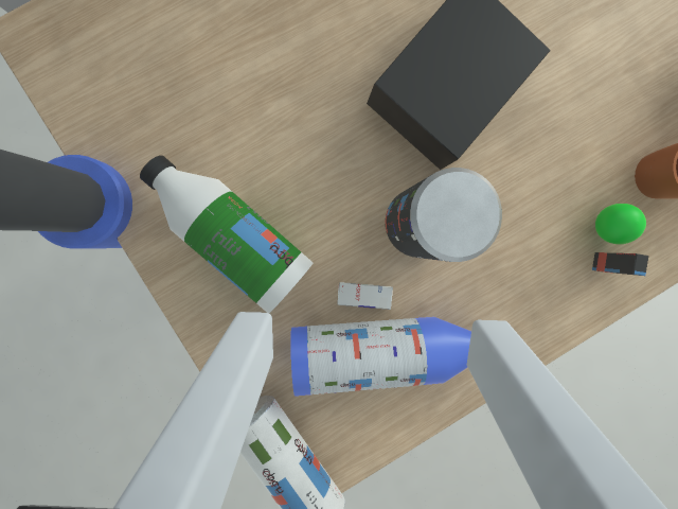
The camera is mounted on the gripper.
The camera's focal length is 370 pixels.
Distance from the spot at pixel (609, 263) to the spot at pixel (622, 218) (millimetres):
48
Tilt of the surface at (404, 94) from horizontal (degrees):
0
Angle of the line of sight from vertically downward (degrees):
4
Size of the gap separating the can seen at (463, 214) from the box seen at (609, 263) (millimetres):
164
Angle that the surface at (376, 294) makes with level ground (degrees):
0
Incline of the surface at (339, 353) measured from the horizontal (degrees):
23
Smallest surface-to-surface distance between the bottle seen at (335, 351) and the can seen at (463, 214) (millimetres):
58
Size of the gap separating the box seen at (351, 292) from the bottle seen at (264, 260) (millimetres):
36
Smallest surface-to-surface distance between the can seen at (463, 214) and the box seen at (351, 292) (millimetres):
37
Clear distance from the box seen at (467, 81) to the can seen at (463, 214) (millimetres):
24
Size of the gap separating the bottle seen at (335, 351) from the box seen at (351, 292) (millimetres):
14
